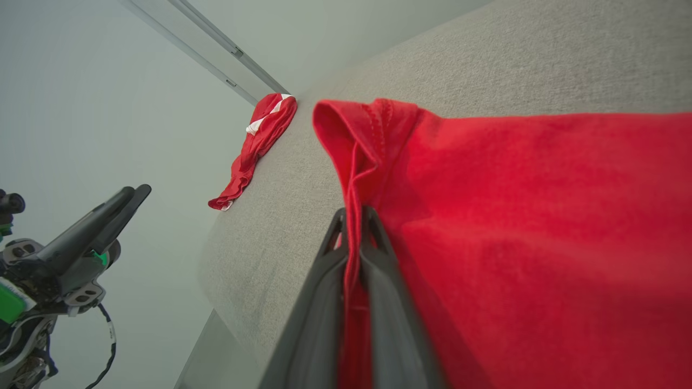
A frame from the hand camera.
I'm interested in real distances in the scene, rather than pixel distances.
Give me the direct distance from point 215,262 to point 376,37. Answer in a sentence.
From point 215,262 to point 376,37 it is 61.3 cm.
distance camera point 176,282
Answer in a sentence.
From the viewpoint of this photo, point 176,282 is 76.1 cm away.
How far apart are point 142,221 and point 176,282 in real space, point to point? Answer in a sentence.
In the real scene, point 142,221 and point 176,282 are separated by 19.8 cm, point to point.
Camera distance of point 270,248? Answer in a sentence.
The distance between the lens and point 270,248 is 32.1 cm.
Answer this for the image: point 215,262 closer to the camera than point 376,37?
Yes.
